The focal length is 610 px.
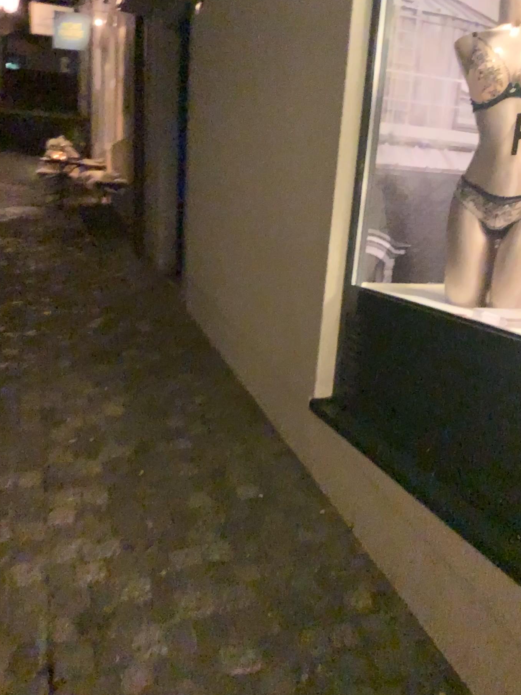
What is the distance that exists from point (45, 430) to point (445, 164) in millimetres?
2004

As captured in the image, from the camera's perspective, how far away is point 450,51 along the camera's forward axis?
7.39 feet

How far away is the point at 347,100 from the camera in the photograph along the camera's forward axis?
213 centimetres

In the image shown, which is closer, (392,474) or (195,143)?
(392,474)

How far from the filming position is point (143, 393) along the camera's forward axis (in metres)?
3.14

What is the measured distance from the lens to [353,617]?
1770 millimetres

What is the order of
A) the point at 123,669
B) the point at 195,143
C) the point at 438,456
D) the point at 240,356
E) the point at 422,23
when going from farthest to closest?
the point at 195,143, the point at 240,356, the point at 422,23, the point at 438,456, the point at 123,669

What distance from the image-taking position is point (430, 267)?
247cm

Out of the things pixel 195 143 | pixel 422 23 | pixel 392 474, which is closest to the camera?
pixel 392 474

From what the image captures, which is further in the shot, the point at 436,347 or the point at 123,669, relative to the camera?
the point at 436,347

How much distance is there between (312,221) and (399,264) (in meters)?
0.39

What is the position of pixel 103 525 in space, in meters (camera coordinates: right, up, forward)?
(-0.54, -0.61, 2.09)

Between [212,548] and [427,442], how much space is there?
0.78 metres

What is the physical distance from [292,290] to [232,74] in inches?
57.9

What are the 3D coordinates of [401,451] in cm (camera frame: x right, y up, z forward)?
(44, -32, 191)

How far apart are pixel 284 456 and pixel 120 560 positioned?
0.90 m

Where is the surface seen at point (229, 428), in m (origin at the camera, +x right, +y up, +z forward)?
(-0.14, -0.37, 2.85)

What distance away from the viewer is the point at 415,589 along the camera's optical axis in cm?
174

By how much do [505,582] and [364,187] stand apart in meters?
1.41

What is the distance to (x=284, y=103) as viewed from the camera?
103 inches

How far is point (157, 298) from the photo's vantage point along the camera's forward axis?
475cm

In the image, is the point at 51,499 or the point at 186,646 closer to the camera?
the point at 186,646

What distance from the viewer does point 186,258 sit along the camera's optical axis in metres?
4.50
